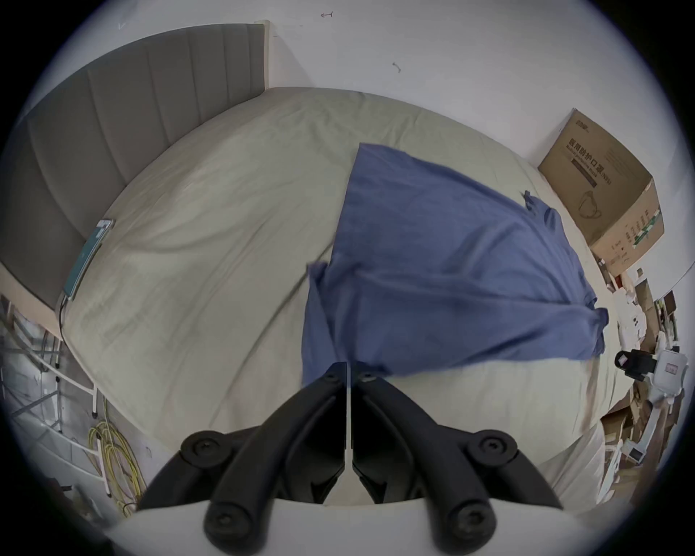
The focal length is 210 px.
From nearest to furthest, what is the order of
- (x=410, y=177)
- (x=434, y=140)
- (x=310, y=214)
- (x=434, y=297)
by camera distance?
(x=434, y=297)
(x=310, y=214)
(x=410, y=177)
(x=434, y=140)

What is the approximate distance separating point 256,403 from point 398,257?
0.200 m

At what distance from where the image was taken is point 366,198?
0.878 feet

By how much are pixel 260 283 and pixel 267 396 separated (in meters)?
0.103

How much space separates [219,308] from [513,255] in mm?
416

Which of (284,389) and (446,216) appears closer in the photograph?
(284,389)

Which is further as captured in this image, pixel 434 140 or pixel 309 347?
pixel 434 140

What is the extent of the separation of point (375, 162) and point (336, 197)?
131mm

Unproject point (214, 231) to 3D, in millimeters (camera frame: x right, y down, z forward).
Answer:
(-161, -58, 210)

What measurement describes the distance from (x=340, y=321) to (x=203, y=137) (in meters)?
0.549

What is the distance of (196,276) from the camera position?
18.0 cm

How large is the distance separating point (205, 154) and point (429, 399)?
0.527 metres

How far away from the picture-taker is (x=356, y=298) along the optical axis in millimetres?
190

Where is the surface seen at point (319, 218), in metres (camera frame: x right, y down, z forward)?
(-0.035, -0.073, 0.238)

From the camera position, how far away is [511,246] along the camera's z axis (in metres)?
0.280

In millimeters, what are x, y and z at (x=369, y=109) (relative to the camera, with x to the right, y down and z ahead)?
(70, -542, 510)

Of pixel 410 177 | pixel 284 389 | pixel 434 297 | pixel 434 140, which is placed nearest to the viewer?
pixel 284 389

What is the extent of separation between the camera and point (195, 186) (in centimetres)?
24.9

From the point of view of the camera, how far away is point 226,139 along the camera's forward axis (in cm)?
33.2

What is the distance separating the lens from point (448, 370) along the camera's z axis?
17.1cm

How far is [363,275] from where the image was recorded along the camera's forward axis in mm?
202

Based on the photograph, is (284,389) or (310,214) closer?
(284,389)

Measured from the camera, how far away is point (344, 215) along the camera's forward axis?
0.244 meters
